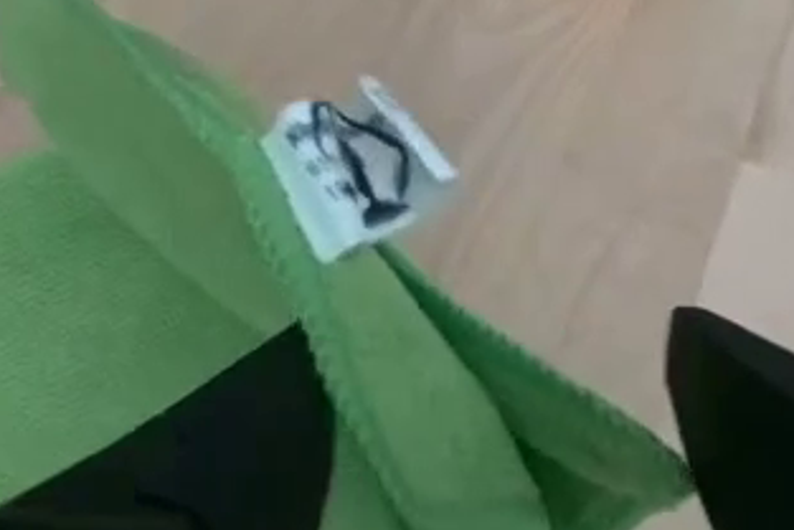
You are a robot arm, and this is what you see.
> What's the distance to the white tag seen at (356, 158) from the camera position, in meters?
0.107
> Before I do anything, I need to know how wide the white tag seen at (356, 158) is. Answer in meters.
0.020
